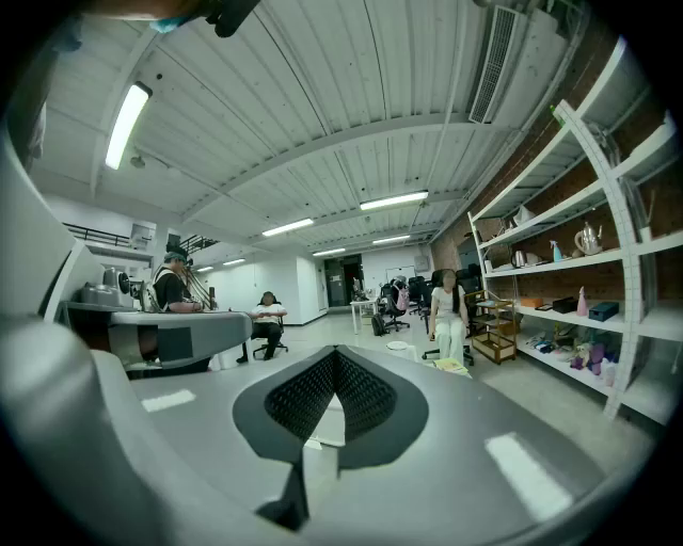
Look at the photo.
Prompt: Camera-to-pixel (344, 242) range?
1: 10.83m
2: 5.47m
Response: 2

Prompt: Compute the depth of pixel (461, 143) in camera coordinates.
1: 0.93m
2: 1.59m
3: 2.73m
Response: 2

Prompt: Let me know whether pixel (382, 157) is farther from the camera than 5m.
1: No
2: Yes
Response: 1

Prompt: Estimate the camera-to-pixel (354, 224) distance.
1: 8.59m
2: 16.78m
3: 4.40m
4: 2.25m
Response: 3

